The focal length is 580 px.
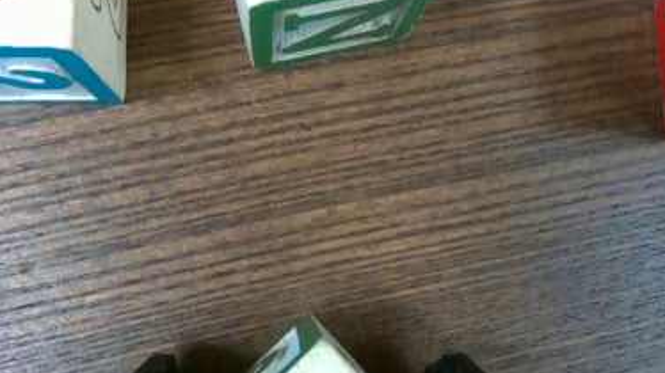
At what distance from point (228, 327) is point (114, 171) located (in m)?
0.036

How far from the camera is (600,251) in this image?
11.6cm

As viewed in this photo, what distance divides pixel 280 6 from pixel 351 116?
0.111ft

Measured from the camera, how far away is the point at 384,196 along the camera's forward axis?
11.2cm

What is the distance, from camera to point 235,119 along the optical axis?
111mm

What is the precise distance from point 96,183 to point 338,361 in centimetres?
5.8

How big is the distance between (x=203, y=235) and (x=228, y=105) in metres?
0.025

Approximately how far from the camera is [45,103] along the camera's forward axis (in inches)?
4.20

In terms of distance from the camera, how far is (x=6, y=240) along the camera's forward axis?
0.340ft

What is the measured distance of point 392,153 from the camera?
0.114 metres

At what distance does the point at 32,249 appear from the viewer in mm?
104

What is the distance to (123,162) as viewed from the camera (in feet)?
0.352

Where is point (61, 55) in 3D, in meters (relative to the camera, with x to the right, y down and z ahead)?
(-0.039, -0.019, 0.082)

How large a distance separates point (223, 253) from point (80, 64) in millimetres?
42

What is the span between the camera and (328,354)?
80 mm

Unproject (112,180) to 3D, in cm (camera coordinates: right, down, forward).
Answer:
(-4.1, -0.1, 10.7)

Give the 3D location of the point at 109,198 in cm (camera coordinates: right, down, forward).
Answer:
(-4.2, 0.2, 10.6)

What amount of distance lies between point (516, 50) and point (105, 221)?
88mm
